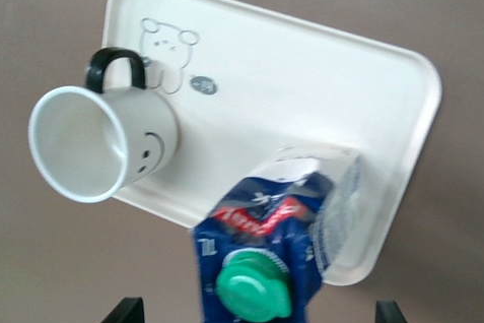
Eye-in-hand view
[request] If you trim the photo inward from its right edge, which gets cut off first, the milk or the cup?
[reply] The milk.
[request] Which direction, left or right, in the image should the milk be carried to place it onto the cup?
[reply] Left.
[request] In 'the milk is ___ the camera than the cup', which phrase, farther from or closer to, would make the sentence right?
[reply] Closer to.
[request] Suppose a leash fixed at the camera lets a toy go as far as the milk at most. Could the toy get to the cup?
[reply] No.
